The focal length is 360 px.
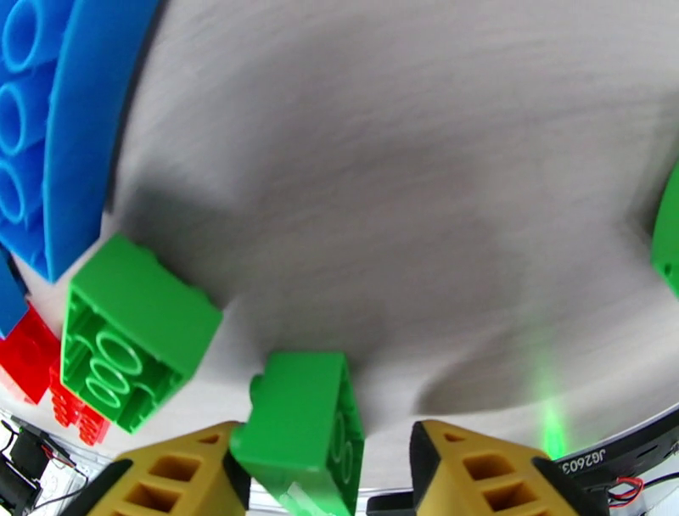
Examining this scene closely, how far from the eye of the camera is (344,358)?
0.269 feet

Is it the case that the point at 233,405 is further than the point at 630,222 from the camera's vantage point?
Yes

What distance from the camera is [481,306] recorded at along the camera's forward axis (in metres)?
0.070

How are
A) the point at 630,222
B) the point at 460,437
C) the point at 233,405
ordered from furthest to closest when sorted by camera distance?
the point at 233,405 > the point at 460,437 > the point at 630,222

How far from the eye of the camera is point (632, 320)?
6.6cm

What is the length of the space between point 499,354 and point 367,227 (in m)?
0.046

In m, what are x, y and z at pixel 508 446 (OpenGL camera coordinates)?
(0.040, -0.043, -0.067)

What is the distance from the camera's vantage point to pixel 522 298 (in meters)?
0.067

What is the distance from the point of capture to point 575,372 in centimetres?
7.9

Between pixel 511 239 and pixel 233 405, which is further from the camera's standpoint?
pixel 233 405

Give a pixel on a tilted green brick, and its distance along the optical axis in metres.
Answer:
(297, 424), 0.067 metres

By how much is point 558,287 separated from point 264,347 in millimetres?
71

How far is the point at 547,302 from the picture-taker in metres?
0.067

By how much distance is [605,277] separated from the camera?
0.061 metres

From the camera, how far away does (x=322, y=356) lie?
83 mm

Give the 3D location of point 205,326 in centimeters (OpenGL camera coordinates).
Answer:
(-2.7, -1.3, -7.1)

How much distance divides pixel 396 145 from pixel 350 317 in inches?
1.51

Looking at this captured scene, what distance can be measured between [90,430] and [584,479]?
8.78 inches
